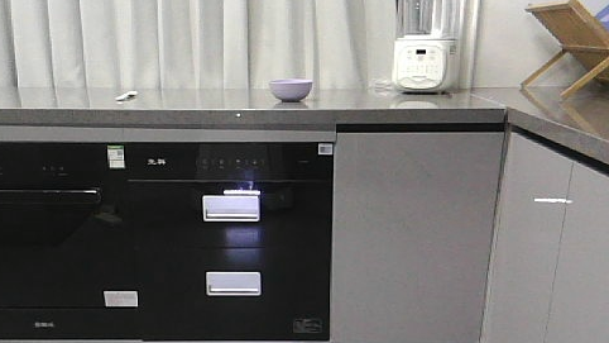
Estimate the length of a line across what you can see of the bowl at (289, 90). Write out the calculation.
Physical span ≈ 11.7 cm
Edges: (271, 90), (311, 90)
Apparent span = 311 - 271 = 40 px
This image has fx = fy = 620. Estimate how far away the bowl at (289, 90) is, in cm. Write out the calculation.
Distance from the camera = focal length · physical span / apparent span = 620 · 11.7 / 40 = 181.3 cm
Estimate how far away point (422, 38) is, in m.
1.966
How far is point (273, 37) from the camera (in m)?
2.241
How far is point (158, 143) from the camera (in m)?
1.734
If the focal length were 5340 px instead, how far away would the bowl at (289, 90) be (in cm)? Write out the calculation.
Distance from the camera = focal length · physical span / apparent span = 5340 · 11.7 / 40 = 1561.9 cm
